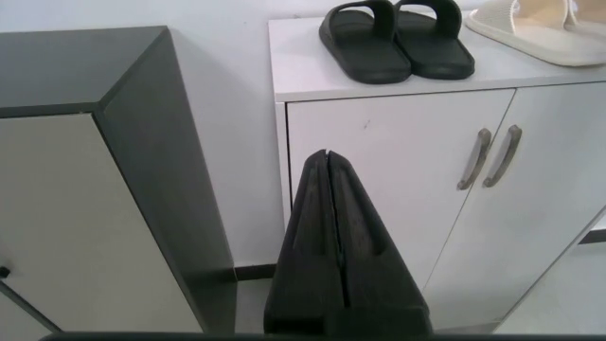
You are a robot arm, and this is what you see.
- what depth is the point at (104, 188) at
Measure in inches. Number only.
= 11.8
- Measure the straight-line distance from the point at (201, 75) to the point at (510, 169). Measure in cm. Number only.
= 43.3
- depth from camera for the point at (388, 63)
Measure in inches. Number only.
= 10.5
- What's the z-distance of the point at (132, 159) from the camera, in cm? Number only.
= 30.3
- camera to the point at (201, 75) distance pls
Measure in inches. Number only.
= 18.5
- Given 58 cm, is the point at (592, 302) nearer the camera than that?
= No.
